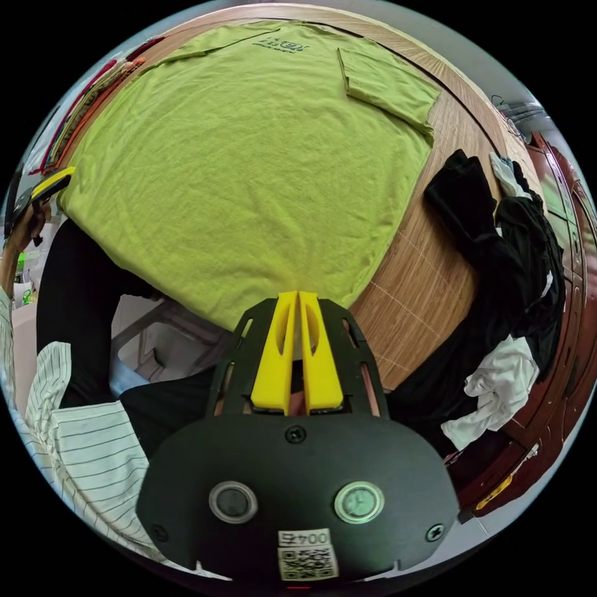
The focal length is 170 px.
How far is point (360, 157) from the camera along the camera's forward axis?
0.14 meters

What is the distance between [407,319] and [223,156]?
10.20 inches

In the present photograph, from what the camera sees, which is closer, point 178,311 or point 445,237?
point 445,237

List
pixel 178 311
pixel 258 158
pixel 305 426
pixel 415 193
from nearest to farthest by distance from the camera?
pixel 305 426 < pixel 258 158 < pixel 415 193 < pixel 178 311

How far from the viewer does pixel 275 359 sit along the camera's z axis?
0.245ft

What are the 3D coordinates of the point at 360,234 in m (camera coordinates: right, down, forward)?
(0.057, -0.065, 0.152)

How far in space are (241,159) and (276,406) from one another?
0.19 metres

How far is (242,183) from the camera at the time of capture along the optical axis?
0.422ft

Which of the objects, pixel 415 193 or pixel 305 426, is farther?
pixel 415 193

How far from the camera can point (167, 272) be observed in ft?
0.44

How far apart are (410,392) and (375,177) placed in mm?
273

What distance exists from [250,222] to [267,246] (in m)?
0.03

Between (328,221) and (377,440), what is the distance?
158mm

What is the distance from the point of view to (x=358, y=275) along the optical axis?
0.496 feet

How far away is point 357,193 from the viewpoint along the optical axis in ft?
0.47

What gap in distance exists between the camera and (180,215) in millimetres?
125

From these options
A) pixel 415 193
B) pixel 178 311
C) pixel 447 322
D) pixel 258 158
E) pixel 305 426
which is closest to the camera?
pixel 305 426

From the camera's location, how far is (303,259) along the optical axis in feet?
0.49

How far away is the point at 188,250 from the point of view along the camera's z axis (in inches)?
5.24

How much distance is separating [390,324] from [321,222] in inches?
5.10

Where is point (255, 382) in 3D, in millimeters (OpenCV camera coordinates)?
(-18, 32, 65)

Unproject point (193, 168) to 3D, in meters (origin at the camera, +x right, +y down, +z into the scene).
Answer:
(-0.102, -0.128, 0.117)

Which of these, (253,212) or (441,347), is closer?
(253,212)
